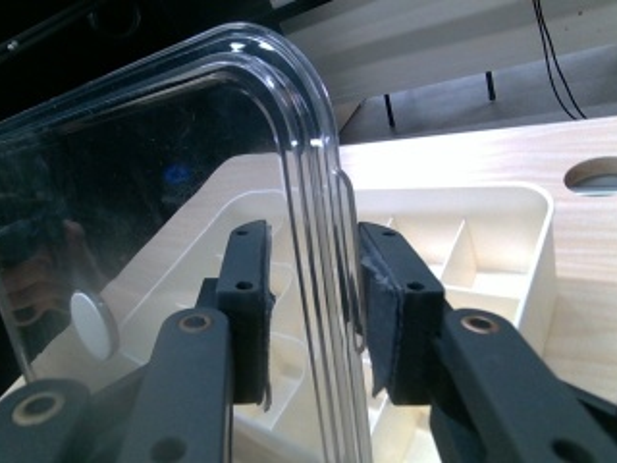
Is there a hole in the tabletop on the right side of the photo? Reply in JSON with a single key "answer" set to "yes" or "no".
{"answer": "yes"}

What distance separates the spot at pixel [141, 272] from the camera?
18.8 centimeters

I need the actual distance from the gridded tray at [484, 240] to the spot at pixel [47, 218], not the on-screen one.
28.4 centimeters

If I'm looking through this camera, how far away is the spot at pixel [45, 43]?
120.3 centimeters

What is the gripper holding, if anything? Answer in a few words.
A clear plastic lid

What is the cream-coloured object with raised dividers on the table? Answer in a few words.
A compartment tray

